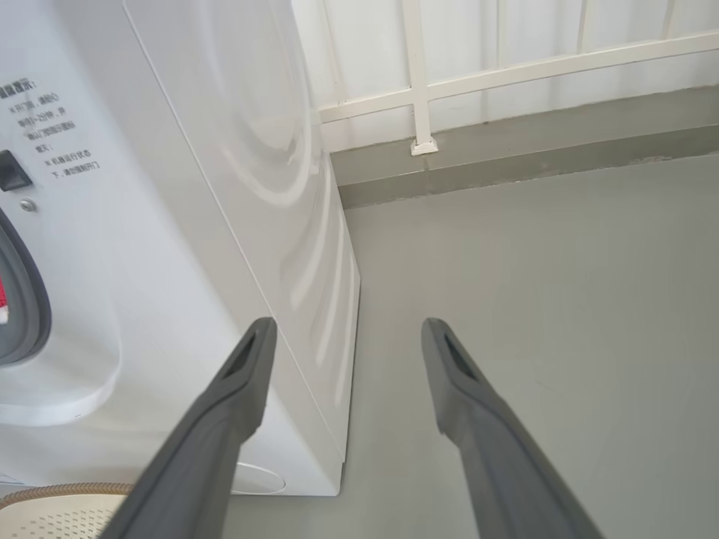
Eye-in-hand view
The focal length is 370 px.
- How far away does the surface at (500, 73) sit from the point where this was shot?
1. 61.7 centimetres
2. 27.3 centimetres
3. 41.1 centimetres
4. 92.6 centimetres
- 4. 92.6 centimetres
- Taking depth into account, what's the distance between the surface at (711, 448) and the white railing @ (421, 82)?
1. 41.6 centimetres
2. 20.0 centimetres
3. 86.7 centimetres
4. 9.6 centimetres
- 3. 86.7 centimetres
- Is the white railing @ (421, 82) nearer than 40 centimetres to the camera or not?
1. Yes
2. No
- 2. No
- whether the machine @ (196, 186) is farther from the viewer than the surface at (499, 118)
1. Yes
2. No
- 2. No
